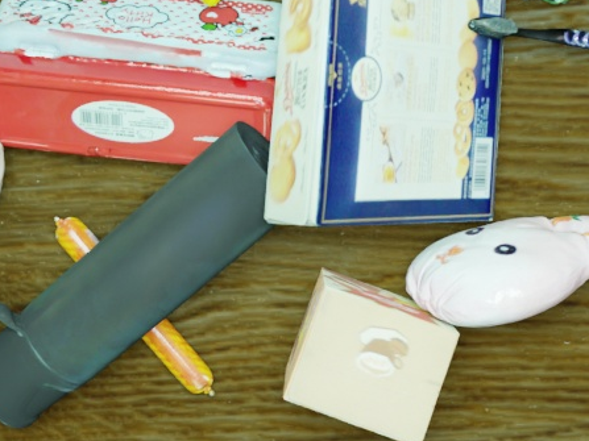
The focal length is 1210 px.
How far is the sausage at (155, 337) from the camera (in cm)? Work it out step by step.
Edge pixels: (58, 217), (211, 394)
Real size ≈ 16.1 cm
Apparent size = sqrt((211 - 58)^2 + (394 - 217)^2) = 234 px
Depth = focal length * real size / apparent size = 1210 * 16.1 / 234 = 83.3 cm
